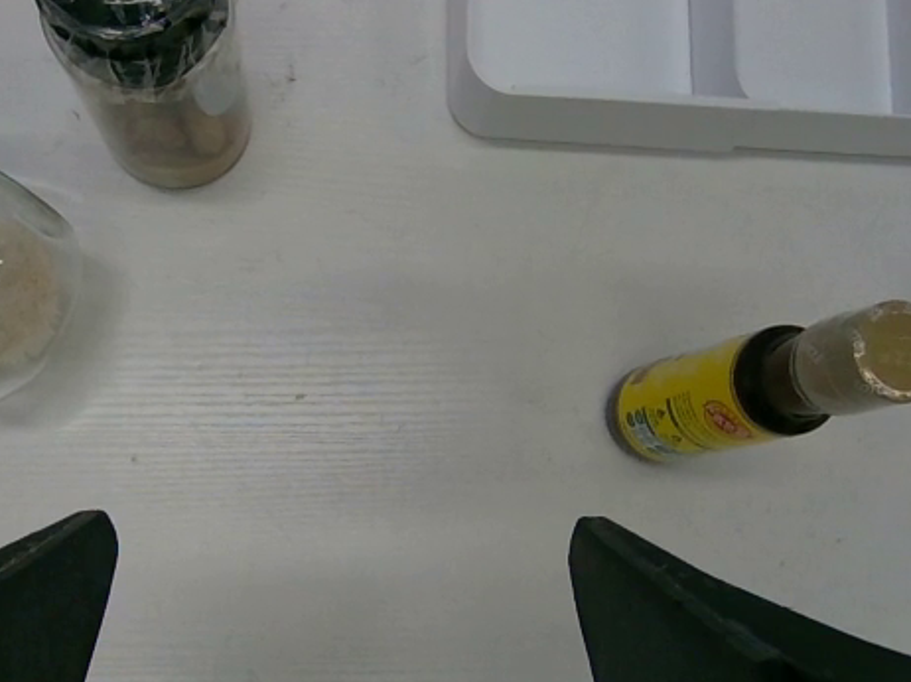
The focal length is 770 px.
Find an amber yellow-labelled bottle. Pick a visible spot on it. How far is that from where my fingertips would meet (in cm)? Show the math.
Where the fingertips would meet: at (341, 530), depth ≈ 14.9 cm
Amber yellow-labelled bottle: at (766, 385), depth ≈ 23.6 cm
Forward = object depth − fingertip depth = 23.6 − 14.9 = 8.7 cm
Right of the fingertips ≈ 12.7 cm
Down from the fingertips ≈ -3.5 cm
Straight-line distance = √(forward² + right² + down²) = √(8.7² + 12.7² + (-3.5)²) = 15.8 cm
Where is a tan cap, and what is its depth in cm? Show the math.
Pixel: (880, 355)
Edge pixels: (861, 311), (879, 407)
Size in the image = √((879 − 861)² + (407 − 311)²) = 98 px
True size ≈ 2.6 cm
Distance = focal length × true size / size in the image = 770 × 2.6 / 98 = 20.4 cm
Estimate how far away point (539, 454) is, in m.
0.340
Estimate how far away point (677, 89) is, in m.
0.359
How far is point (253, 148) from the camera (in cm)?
34.0
